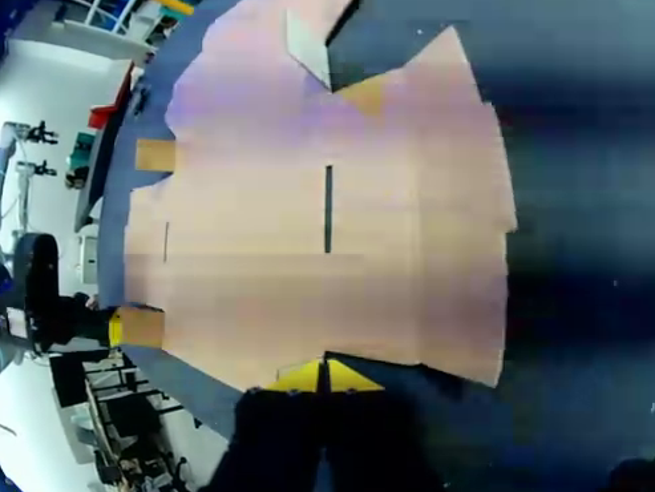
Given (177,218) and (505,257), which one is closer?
(505,257)

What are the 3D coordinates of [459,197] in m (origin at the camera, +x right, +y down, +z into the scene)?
(0.051, -0.019, 0.098)

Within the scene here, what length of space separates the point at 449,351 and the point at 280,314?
87 mm

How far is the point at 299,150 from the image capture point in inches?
5.81

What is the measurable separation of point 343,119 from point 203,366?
0.194 metres

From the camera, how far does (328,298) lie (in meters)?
0.127

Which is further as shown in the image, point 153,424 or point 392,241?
point 153,424

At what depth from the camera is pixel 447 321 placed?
9.6 cm

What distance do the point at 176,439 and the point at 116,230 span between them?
2602 millimetres

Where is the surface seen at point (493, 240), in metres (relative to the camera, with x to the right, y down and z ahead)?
(0.061, -0.003, 0.089)

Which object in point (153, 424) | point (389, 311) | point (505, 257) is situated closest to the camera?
point (505, 257)

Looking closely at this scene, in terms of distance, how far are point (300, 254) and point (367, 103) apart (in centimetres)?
8.4

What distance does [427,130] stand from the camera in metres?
0.107

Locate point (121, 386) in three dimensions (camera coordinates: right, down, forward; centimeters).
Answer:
(-166.2, 112.3, 157.8)

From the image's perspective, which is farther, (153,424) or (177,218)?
(153,424)

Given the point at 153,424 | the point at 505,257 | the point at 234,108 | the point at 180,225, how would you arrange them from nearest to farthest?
the point at 505,257 < the point at 234,108 < the point at 180,225 < the point at 153,424

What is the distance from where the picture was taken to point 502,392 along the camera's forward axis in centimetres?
8.1

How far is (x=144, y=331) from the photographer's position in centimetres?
21.1

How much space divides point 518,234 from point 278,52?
19.9 centimetres

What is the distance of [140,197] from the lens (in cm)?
27.0

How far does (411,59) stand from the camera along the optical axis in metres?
0.114

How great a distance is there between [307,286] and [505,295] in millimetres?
90

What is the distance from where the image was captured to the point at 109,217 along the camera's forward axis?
0.446m
